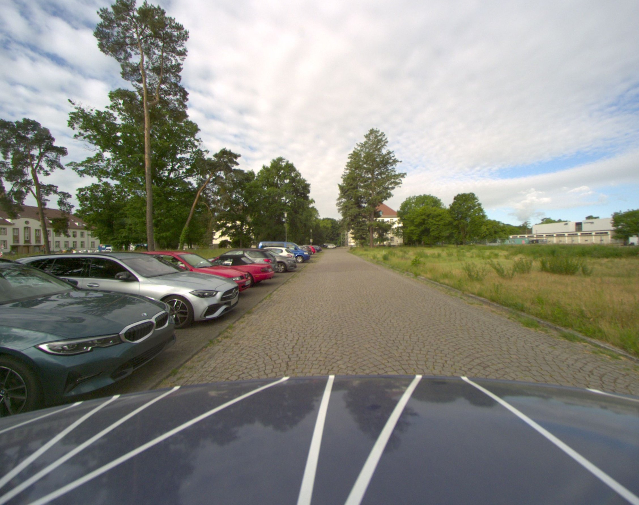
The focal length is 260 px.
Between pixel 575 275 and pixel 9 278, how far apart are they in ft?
51.0

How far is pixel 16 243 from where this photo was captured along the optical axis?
83.1 meters

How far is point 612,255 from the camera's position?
1453cm

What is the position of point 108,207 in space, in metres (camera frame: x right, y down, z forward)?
(-48.91, -10.52, 62.70)

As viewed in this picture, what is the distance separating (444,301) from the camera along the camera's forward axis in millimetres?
7565

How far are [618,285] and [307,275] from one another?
12229 mm

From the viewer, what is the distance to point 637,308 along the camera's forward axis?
5.60 metres

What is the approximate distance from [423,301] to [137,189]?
4900cm

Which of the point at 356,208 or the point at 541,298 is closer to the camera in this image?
the point at 541,298

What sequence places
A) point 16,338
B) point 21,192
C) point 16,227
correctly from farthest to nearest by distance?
1. point 16,227
2. point 21,192
3. point 16,338

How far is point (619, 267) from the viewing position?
12485 mm

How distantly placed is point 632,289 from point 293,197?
66445mm

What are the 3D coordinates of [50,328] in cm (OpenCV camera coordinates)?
(-279, 79, 286)

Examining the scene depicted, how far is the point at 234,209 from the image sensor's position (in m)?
60.2

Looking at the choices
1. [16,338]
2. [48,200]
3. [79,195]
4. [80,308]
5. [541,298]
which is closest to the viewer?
[16,338]

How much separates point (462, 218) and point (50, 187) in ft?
237

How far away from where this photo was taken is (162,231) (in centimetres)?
4587

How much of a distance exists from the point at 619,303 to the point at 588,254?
14.7 m

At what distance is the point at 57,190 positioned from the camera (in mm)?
43900

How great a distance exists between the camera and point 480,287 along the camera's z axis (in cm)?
859

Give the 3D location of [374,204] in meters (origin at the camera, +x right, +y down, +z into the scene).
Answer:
(13.89, -11.96, 62.87)

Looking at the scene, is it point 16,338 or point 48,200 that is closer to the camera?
point 16,338

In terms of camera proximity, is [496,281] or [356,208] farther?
[356,208]
